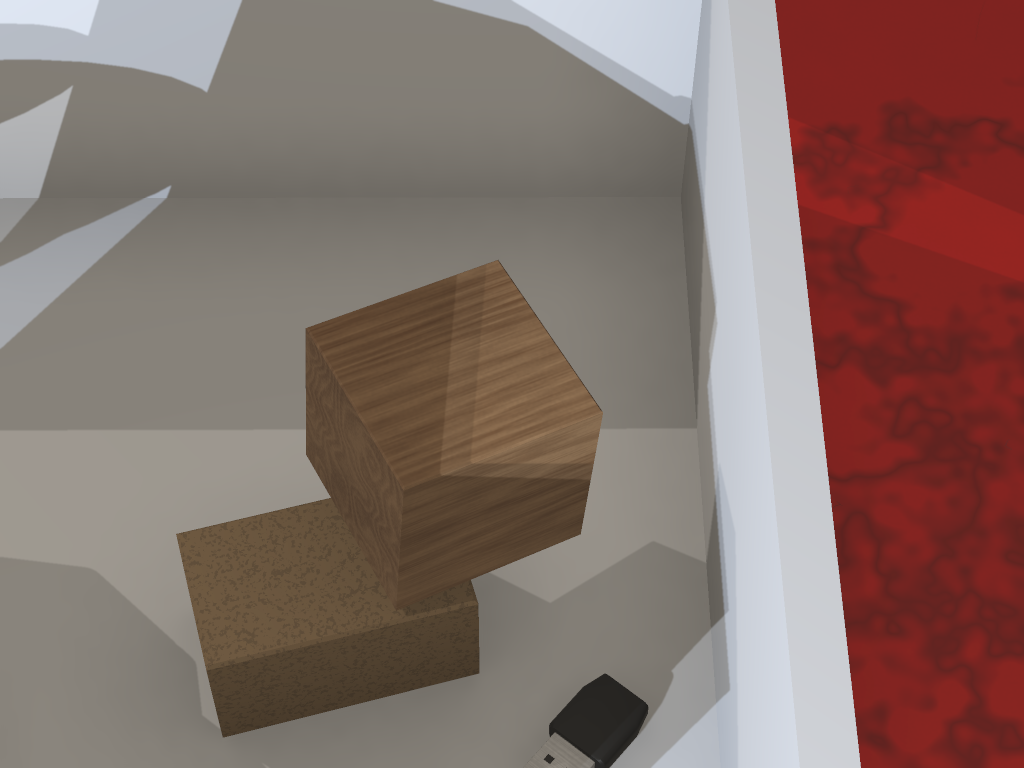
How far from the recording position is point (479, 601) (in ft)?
1.68

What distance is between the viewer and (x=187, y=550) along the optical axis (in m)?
0.48

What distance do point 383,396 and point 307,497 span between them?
9.2 centimetres

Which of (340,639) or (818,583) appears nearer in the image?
(818,583)

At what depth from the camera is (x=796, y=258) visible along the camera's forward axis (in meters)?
0.42

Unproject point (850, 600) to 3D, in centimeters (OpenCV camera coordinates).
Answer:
(8.3, 5.3, 51.5)

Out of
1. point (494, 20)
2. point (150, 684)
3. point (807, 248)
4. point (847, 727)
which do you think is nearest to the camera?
point (847, 727)

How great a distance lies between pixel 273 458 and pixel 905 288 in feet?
0.59

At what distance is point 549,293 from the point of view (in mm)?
566

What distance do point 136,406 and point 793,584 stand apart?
0.735 feet

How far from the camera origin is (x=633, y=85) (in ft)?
1.80

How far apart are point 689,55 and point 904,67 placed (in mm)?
107

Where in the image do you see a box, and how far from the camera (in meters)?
(312,620), 0.467 meters

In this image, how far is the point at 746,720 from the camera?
43.5 centimetres

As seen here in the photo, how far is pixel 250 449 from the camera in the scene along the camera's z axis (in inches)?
21.10

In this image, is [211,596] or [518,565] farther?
[518,565]

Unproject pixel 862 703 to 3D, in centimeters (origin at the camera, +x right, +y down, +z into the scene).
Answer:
(8.4, 7.6, 49.8)

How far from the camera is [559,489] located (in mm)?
461
